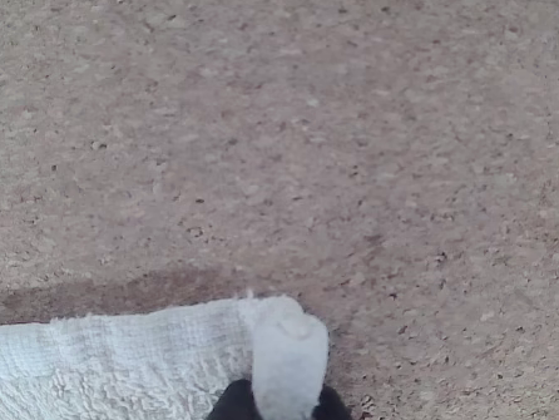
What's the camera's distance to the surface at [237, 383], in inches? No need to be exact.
4 in
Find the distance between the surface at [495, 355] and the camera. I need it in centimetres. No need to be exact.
10 cm
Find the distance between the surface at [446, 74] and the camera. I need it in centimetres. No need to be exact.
9 cm
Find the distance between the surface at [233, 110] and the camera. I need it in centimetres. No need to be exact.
10 cm
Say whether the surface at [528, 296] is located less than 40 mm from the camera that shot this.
No
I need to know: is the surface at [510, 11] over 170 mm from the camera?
No
